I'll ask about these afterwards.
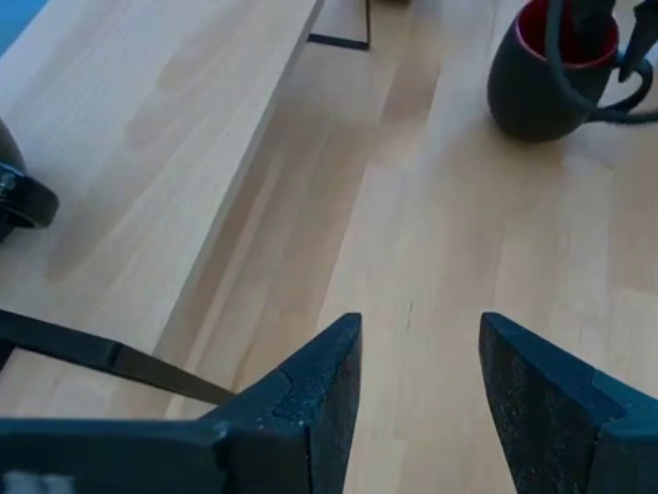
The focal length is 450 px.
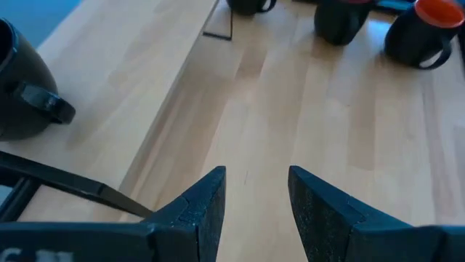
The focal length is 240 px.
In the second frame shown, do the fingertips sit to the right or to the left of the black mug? Right
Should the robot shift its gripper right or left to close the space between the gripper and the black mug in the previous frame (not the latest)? Right
